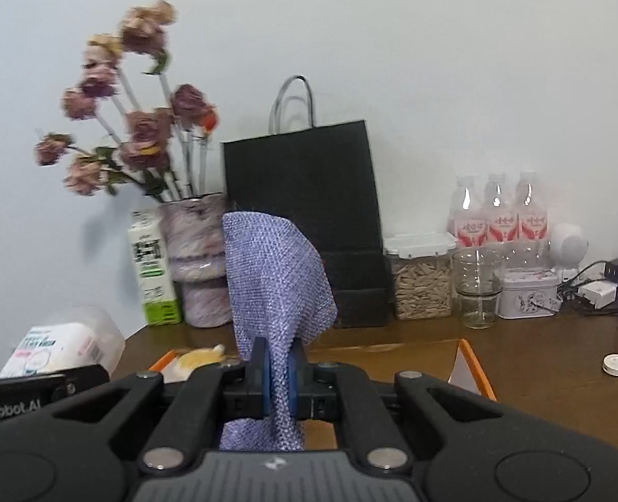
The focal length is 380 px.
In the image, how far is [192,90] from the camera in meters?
0.535

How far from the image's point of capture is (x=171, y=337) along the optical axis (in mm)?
656

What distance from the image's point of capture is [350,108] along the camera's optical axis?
0.658m

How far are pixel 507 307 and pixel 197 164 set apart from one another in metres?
0.602

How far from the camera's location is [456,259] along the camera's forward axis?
581 millimetres

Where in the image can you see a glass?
(479, 294)

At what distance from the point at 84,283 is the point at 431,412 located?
101.5 cm

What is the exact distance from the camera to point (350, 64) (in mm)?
639

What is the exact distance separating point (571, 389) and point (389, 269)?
0.344 m

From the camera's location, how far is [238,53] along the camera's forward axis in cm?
67.2

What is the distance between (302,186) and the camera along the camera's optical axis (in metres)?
0.600

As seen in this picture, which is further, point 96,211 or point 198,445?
point 96,211

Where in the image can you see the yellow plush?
[200, 356]

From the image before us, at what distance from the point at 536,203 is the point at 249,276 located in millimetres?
625

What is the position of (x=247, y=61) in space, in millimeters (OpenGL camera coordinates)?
(-114, 372, -672)

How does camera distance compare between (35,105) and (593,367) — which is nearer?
(593,367)

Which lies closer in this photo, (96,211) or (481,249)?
(481,249)

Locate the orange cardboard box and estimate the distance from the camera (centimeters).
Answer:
(471,366), 31.6 centimeters

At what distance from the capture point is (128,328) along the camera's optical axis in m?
0.873

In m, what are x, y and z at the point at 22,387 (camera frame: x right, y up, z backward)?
(-0.104, -0.050, -0.103)

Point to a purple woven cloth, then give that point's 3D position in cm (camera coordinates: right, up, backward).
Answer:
(277, 276), at (-1.2, -1.0, -14.2)
